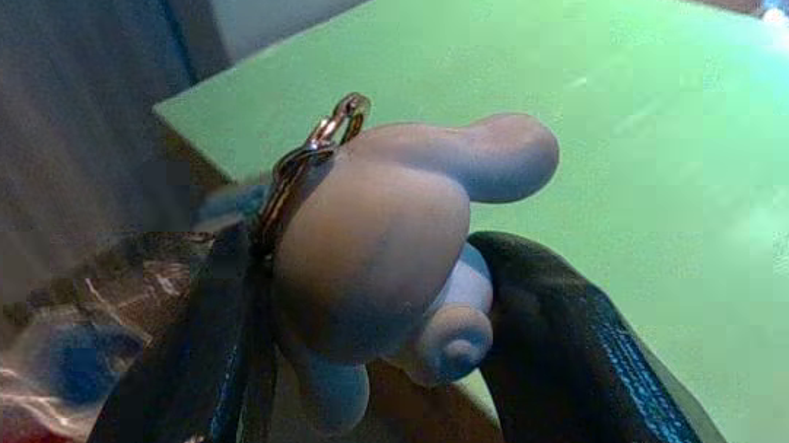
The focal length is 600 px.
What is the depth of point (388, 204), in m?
0.075
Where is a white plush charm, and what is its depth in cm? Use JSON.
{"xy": [379, 277], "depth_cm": 7.4}
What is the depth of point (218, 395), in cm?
6.1
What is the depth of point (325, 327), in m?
0.079
